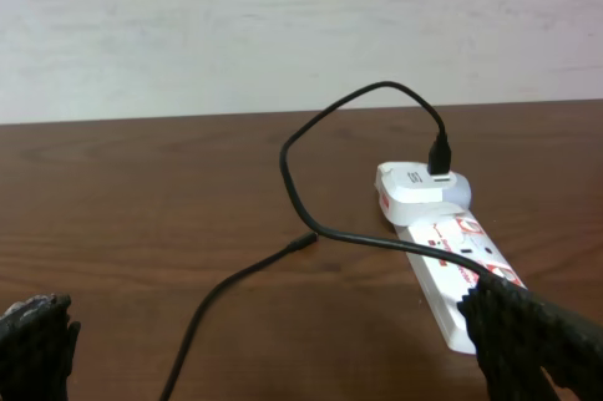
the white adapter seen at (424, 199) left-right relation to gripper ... right
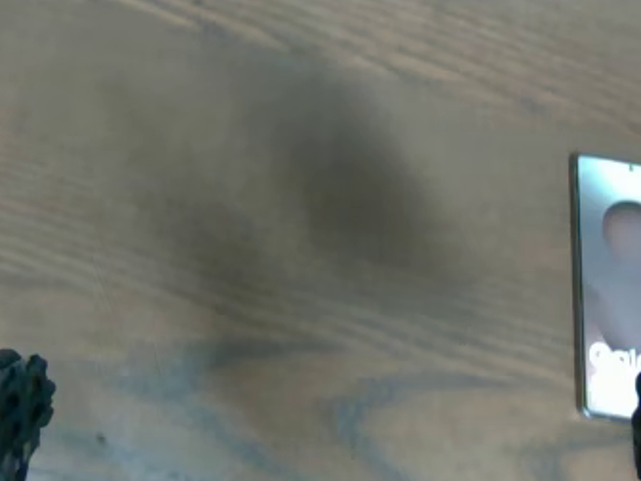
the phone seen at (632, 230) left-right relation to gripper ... right
